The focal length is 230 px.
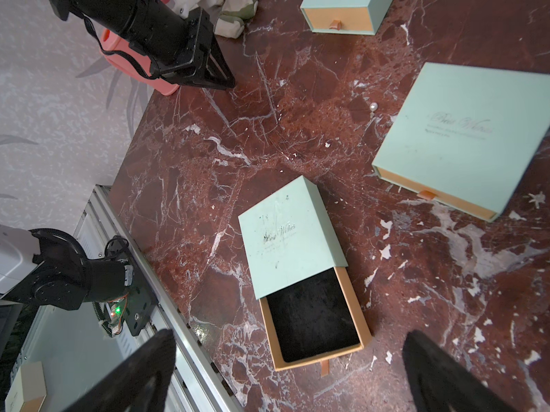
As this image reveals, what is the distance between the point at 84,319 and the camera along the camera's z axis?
510 mm

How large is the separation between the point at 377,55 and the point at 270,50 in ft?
0.553

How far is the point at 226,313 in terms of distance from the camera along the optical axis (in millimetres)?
299

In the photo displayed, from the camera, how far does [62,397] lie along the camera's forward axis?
495 mm

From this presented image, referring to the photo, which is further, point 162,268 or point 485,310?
point 162,268

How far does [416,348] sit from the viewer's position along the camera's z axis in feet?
0.271

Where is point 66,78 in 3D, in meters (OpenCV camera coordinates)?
(-0.441, -0.253, 0.517)

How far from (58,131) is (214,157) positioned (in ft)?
1.401

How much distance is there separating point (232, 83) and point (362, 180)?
26.5cm

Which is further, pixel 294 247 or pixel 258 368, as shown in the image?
pixel 258 368

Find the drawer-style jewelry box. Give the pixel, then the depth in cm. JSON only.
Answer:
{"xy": [290, 235], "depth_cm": 22.9}

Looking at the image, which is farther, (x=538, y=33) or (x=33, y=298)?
(x=33, y=298)

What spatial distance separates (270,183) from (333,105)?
116mm

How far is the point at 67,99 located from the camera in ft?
1.736

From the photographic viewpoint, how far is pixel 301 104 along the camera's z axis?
0.299m

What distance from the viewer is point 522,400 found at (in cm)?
14.5

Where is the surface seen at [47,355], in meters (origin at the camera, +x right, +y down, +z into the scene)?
(-0.542, 0.333, 0.579)

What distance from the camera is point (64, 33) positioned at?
19.18 inches
